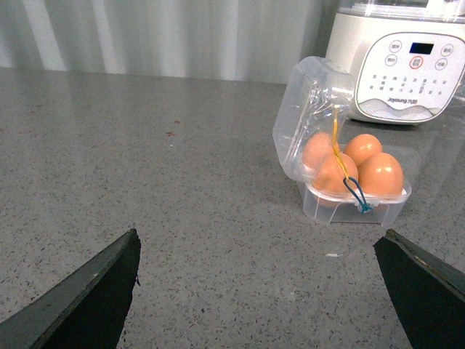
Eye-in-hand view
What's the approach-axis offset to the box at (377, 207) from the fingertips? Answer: about 0.14 metres
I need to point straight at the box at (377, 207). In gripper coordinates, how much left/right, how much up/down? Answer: 0.12 metres right / 0.09 metres down
